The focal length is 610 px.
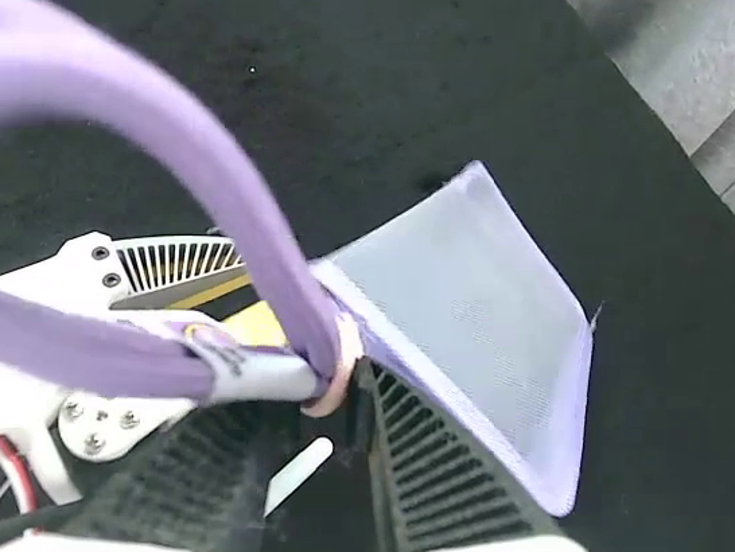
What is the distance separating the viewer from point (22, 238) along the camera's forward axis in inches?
13.40

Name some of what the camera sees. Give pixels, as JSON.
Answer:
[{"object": "purple strap", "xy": [137, 111]}]

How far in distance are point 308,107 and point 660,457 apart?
1.017ft

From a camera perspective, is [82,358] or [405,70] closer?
[82,358]

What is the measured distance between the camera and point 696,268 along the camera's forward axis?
419 millimetres

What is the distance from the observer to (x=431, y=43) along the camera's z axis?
1.421 feet

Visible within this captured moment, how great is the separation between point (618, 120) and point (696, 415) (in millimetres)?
208

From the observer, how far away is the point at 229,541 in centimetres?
8.4

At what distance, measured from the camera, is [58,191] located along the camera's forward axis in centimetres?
35.2

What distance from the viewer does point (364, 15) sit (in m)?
0.430

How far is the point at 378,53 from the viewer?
42.2 cm

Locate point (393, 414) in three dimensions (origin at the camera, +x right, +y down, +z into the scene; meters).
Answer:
(0.005, 0.025, 0.112)

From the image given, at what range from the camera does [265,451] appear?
10.7cm

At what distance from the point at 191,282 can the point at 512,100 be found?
0.294m

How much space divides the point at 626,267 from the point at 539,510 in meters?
0.356

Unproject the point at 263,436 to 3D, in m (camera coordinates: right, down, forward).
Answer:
(-0.018, 0.028, 0.107)

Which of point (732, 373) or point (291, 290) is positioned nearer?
point (291, 290)

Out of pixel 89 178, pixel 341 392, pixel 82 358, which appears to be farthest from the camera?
pixel 89 178
